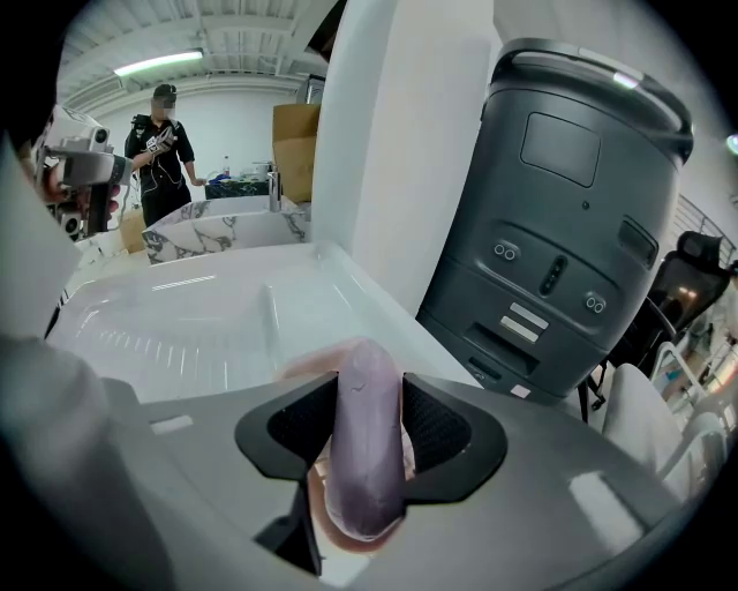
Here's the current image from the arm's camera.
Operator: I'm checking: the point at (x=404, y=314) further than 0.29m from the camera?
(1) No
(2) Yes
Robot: 1
